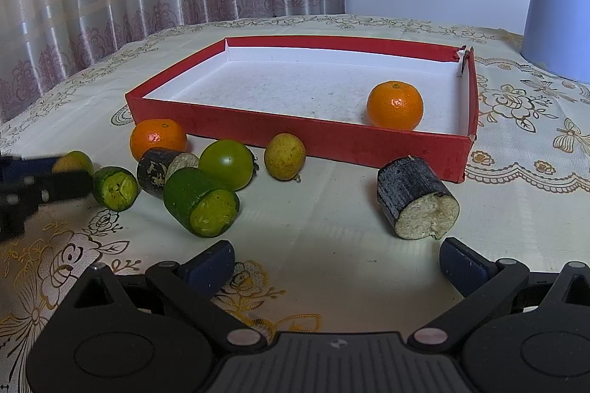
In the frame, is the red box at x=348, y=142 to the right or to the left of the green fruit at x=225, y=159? right
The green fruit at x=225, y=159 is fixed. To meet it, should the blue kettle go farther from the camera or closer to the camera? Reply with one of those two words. closer
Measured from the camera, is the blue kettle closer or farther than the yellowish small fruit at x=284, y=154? farther
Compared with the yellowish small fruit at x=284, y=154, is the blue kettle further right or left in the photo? right
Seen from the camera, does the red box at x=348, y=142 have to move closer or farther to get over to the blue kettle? farther
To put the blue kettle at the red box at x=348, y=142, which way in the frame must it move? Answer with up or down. down
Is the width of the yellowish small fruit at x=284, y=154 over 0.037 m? no
